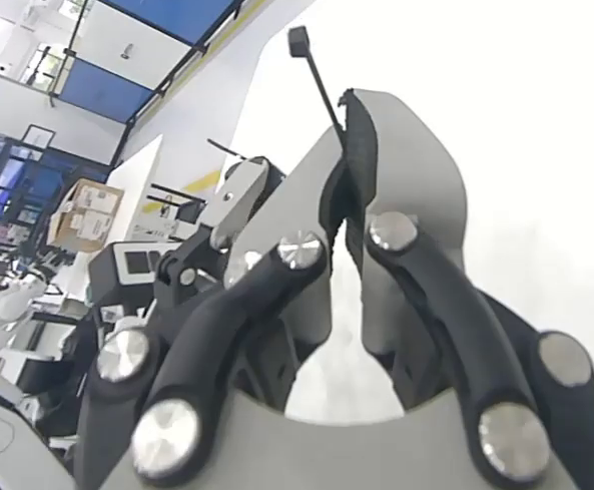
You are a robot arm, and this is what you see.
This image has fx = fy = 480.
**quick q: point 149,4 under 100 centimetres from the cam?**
no

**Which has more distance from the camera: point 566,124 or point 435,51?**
point 435,51

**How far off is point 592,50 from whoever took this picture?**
23.8 centimetres

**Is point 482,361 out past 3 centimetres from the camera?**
yes

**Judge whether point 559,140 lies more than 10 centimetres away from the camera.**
yes

